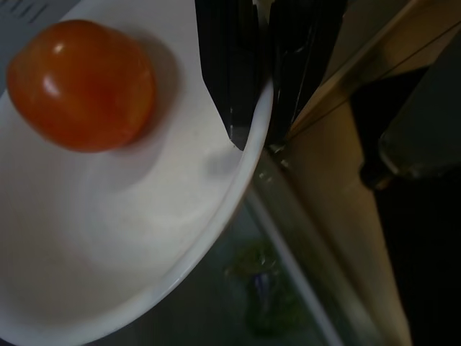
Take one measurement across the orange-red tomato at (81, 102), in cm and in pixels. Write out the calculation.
Physical size ≈ 5.5 cm
Opposite edges: (81, 20), (81, 151)
Size in pixels = 151 − 20 = 131 px
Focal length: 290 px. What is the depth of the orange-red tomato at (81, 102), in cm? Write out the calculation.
Distance = focal length × physical size ÷ size in pixels = 290 × 5.5 ÷ 131 = 12.2 cm
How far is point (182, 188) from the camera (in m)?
0.14
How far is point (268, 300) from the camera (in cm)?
51.1
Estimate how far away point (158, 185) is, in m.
0.14
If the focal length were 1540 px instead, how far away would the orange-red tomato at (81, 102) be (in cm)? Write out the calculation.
Distance = focal length × physical size ÷ size in pixels = 1540 × 5.5 ÷ 131 = 64.7 cm
